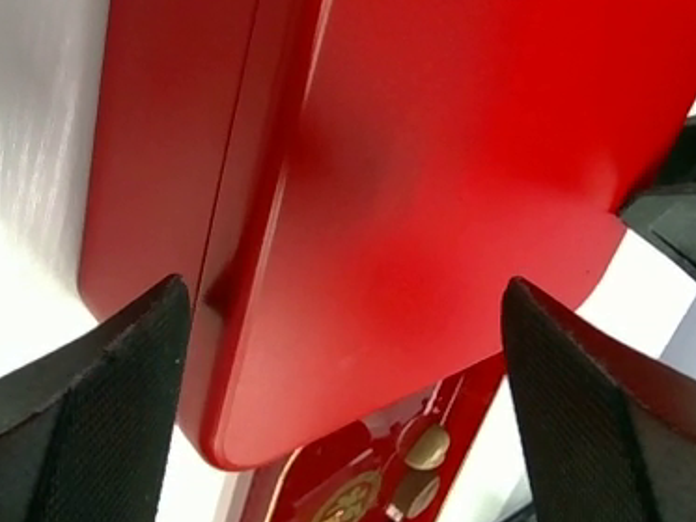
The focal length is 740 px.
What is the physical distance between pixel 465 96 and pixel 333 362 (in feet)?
0.233

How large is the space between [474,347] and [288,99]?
13.7 cm

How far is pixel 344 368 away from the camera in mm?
185

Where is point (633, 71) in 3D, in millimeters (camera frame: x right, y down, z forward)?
(81, -54, 202)

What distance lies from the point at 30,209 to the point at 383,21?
101 mm

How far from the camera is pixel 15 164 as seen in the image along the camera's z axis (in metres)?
0.167

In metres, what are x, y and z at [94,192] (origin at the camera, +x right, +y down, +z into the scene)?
(-0.062, -0.017, 0.180)

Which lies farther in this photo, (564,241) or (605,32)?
(564,241)

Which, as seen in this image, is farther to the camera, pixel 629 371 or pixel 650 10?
pixel 650 10

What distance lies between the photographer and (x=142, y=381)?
11.5 cm

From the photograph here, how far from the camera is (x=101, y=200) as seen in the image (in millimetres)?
178

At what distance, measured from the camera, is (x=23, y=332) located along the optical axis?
7.71 inches

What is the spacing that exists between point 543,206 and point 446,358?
0.055 meters

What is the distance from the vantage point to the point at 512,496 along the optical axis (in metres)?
0.672

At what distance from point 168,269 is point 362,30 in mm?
69

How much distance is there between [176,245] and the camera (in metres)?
0.156

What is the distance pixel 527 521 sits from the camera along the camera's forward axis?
72.2 cm

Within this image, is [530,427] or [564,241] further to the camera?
[564,241]

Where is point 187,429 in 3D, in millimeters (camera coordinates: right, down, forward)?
(-36, 37, 166)

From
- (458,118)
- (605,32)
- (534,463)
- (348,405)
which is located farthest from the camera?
(348,405)

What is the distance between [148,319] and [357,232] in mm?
53

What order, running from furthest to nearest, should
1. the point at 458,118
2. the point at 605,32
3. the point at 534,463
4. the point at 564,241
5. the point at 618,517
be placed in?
the point at 564,241
the point at 605,32
the point at 458,118
the point at 534,463
the point at 618,517

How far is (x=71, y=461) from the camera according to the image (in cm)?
8.7
